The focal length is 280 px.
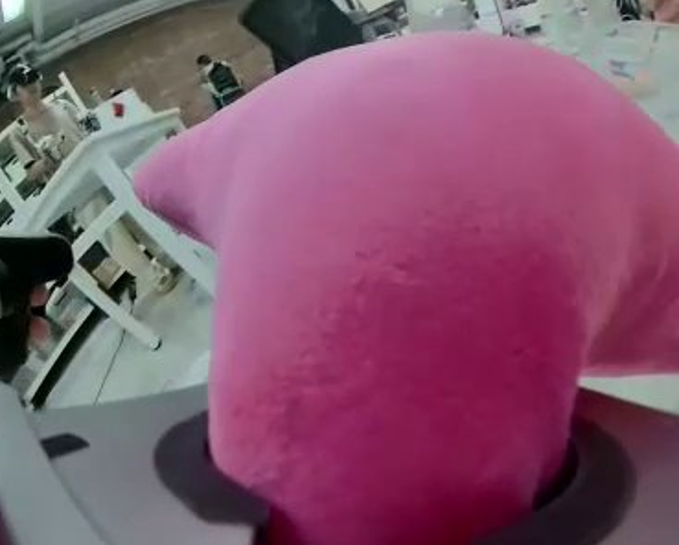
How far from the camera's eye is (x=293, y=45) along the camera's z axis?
3.501ft

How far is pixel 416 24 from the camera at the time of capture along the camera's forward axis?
1.292 m

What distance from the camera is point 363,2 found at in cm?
338.0

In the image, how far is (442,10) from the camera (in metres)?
0.981

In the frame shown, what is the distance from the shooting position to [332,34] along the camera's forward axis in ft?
3.094

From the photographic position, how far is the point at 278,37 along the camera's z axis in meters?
1.044

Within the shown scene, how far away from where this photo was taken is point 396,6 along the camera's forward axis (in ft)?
10.603

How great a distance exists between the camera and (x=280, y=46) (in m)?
1.097
